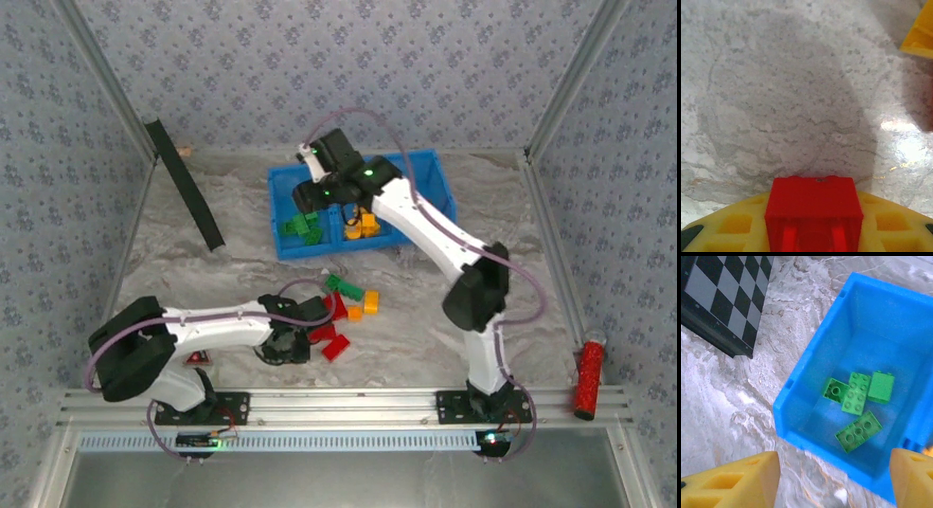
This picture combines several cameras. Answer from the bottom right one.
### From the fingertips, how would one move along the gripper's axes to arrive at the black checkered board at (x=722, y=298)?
6.4 inches left; 2.2 inches up; 10.0 inches forward

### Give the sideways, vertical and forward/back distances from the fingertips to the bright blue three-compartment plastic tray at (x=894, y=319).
3.7 inches right; 1.1 inches up; 9.7 inches forward

